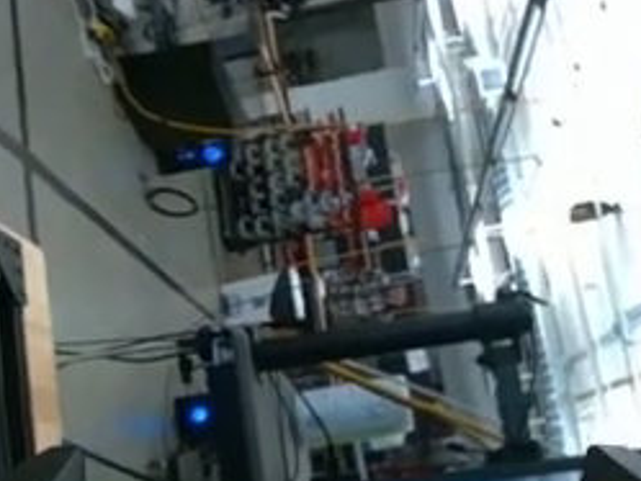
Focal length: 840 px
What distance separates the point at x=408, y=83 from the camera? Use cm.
548.4 centimetres
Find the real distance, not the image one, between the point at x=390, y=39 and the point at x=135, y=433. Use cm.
312.6 centimetres
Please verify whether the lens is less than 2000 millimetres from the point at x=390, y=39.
No
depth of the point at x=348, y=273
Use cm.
532.1 centimetres
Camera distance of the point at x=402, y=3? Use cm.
556.4 centimetres
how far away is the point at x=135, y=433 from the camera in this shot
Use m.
3.628 metres
